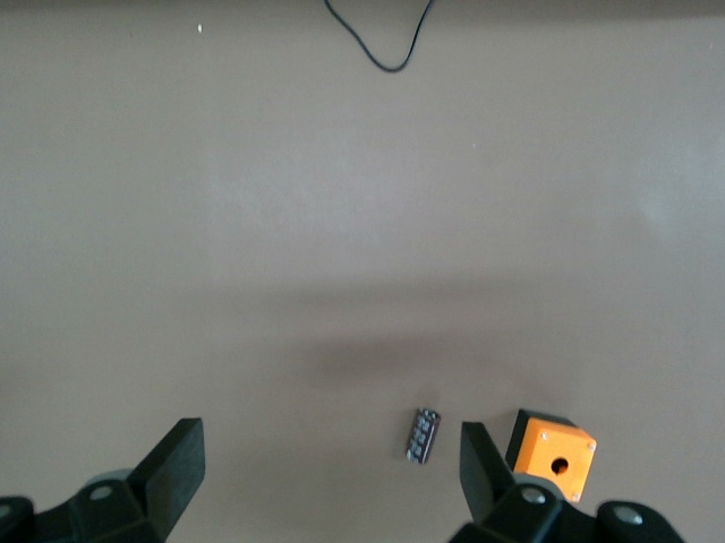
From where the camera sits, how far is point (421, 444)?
541 mm

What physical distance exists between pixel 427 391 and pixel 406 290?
13.5 centimetres

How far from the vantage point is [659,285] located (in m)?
0.562

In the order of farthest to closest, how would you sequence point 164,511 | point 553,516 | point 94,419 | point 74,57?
point 94,419, point 74,57, point 164,511, point 553,516

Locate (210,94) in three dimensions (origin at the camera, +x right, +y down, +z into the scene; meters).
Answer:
(-0.184, -0.212, 0.516)

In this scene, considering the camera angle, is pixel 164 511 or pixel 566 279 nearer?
pixel 164 511

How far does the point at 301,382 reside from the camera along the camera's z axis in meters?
0.554

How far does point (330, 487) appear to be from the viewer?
57.0 centimetres

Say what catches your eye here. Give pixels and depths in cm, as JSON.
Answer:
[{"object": "orange box", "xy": [553, 455], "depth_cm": 51.2}, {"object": "small dark block", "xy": [424, 436], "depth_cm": 54.0}]

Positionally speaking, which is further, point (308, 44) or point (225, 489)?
point (225, 489)

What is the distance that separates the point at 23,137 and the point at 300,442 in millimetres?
499

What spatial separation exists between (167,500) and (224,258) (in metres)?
0.437

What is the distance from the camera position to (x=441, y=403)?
565 millimetres

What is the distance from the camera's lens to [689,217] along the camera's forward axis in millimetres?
555

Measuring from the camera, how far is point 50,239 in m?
0.524

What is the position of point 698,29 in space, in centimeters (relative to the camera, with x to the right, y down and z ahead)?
(40.8, -29.9, 53.4)

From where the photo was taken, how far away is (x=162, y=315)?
538mm

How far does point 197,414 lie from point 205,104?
0.382m
